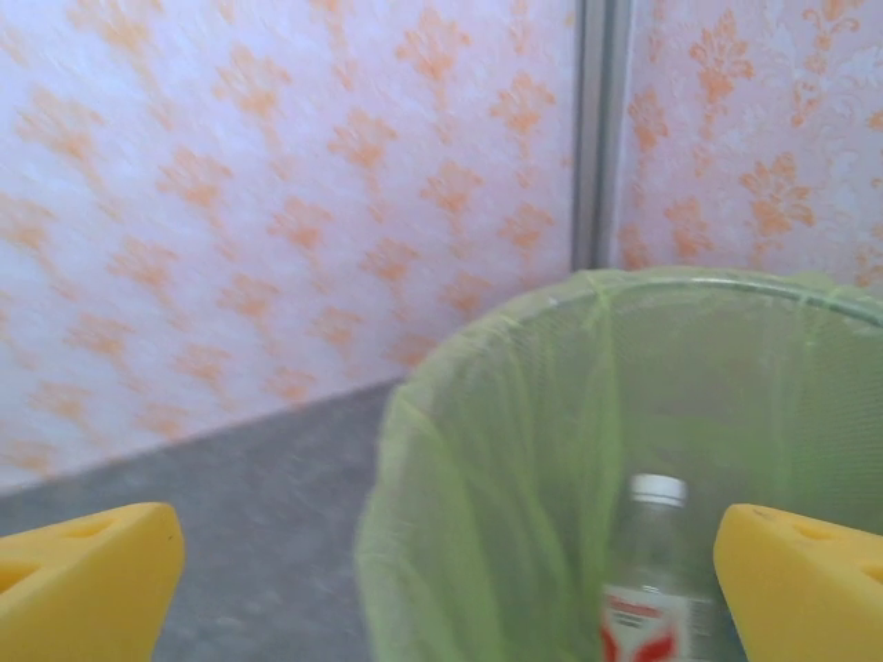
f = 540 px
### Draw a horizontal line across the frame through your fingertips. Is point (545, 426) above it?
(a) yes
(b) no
a

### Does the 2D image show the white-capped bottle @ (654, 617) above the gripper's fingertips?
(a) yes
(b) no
b

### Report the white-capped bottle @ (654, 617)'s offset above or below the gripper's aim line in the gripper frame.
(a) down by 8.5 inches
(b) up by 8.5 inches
a

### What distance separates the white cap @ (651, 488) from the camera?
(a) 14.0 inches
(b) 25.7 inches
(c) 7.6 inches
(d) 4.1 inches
a

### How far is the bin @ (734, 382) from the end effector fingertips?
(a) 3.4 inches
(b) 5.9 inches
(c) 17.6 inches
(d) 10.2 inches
d

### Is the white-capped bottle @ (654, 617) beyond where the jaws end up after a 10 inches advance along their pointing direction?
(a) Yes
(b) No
b

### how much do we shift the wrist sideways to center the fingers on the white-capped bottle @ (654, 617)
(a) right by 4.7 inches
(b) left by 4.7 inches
a

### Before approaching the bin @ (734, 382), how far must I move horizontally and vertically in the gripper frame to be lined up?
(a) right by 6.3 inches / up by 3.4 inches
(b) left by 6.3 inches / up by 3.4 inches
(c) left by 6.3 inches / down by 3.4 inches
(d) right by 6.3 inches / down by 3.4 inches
d

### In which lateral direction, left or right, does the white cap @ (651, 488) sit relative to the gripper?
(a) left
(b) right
b

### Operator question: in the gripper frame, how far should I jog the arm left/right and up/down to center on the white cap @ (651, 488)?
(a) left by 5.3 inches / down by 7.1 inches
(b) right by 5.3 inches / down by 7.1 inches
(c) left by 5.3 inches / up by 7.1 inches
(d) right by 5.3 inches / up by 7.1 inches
b

